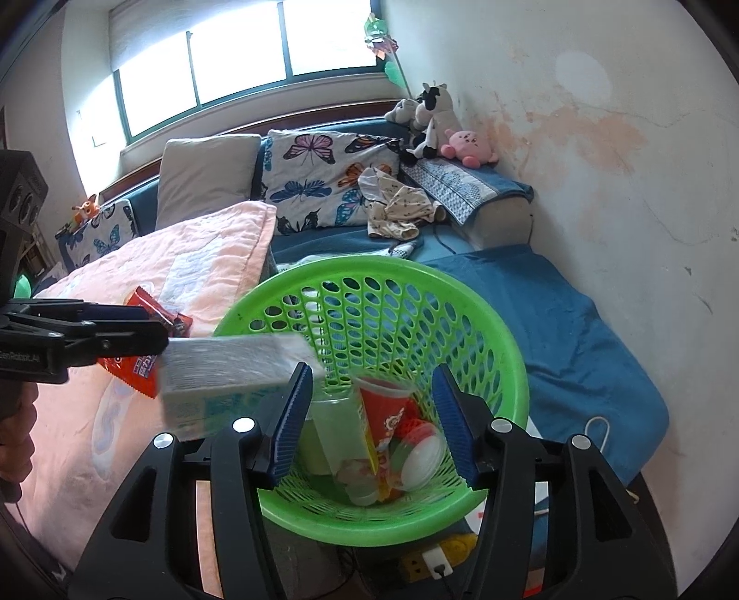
Input: depth from camera for pixel (580,338)
Answer in inches. Leave out the unit.
Output: 21.0
Input: Compare pixel (366,387) with pixel (532,204): which one is closer to the camera?
Output: pixel (366,387)
Input: Which is at a greater distance from the camera, pixel (439,116) or pixel (545,155)?
Output: pixel (439,116)
Input: Is pixel (442,395) more in the foreground than pixel (375,153)? Yes or no?
Output: yes
